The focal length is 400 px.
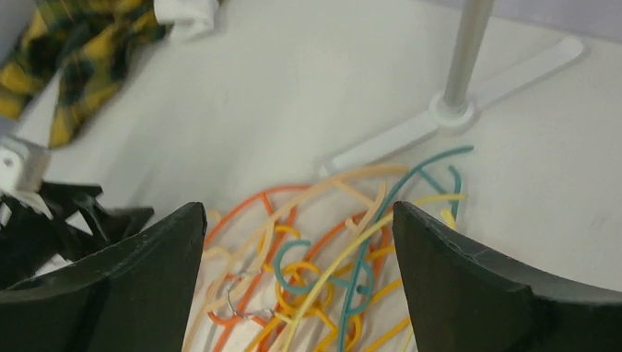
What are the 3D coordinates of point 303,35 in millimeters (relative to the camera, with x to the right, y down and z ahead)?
(-12, -219, 613)

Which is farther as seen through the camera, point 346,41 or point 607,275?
point 346,41

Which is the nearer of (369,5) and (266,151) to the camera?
(266,151)

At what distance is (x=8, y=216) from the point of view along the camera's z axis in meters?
0.418

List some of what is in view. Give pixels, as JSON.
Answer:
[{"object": "hangers", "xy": [348, 298]}]

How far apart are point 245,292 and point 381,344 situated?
0.568 ft

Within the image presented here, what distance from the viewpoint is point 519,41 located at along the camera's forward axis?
0.543 meters

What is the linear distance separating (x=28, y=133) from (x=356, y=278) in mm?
602

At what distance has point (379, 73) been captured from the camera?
0.567 meters

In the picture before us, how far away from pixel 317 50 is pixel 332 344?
0.408m

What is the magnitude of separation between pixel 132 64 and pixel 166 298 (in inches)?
25.50

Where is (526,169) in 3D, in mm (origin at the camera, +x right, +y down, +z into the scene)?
(261, -9, 487)

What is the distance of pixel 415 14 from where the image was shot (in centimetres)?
58.8

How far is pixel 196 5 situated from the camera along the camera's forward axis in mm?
618

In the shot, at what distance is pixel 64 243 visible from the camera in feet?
1.288

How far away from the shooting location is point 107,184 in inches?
23.18

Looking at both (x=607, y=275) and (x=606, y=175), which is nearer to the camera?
(x=607, y=275)

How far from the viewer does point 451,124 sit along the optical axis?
491mm
